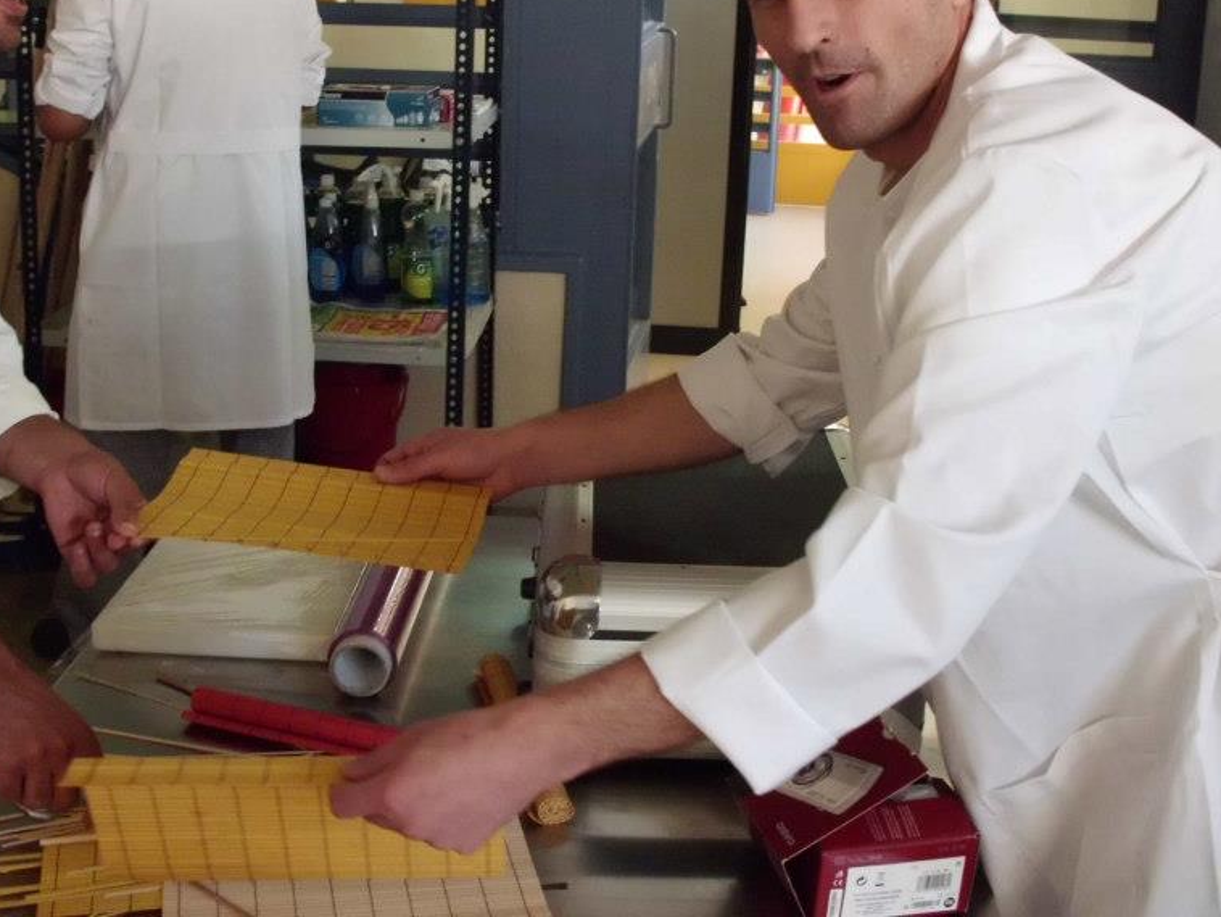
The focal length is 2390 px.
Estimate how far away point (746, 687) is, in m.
1.424
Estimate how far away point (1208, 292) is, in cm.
152.5
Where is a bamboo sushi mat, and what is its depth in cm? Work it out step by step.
Position in the image: (247, 824)
Opposite edges: (63, 782), (508, 863)
Apparent size = √((508 - 63)² + (863 - 782)²) = 452 px
Physical size ≈ 27.9 cm
Distance = focal length · physical size / apparent size = 2390 · 27.9 / 452 = 147.5 cm
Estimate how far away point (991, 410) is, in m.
1.421
